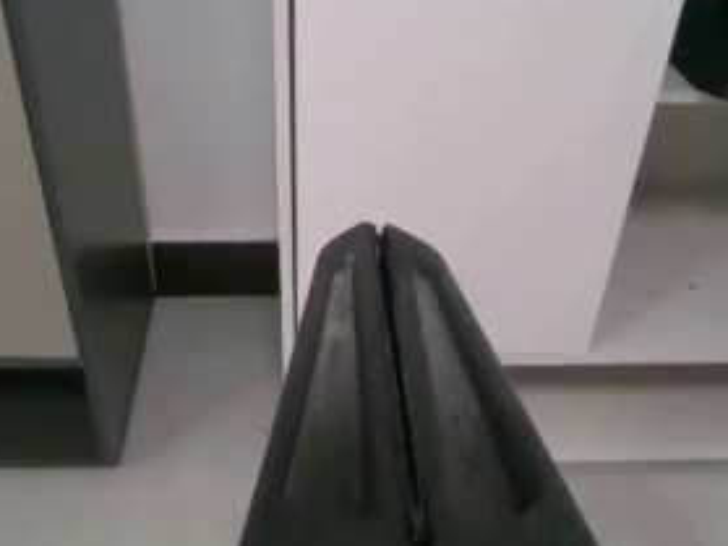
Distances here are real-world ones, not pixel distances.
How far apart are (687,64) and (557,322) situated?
0.839 feet

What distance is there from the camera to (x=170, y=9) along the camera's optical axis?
2.981 ft

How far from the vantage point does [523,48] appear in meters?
0.639

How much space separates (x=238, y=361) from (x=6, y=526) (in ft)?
1.027

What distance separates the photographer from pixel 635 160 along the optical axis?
70.7cm

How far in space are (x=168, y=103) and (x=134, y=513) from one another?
1.482ft

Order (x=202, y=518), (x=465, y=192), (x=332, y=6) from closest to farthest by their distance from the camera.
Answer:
(x=332, y=6), (x=465, y=192), (x=202, y=518)

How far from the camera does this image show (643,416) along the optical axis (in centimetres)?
95.7

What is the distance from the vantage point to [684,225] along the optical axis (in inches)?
39.85

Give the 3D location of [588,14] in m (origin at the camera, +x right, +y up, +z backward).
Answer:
(0.158, 0.184, -0.629)

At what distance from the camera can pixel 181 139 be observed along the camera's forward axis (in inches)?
39.44

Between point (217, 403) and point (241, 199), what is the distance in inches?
10.05

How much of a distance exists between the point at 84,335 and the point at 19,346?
0.063 metres

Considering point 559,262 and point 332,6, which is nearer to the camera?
point 332,6

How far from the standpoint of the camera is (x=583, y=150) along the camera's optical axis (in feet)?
2.291

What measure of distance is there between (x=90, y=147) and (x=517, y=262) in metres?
0.400

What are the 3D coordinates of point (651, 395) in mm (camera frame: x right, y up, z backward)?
(315, -136, -974)

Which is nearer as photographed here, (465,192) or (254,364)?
(465,192)

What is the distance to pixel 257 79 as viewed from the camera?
3.166ft

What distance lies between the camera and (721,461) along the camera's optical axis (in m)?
0.964

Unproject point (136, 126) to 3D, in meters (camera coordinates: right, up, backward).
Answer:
(-0.265, 0.169, -0.986)

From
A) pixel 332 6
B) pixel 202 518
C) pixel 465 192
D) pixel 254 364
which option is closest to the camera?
pixel 332 6

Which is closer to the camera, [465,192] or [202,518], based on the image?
[465,192]
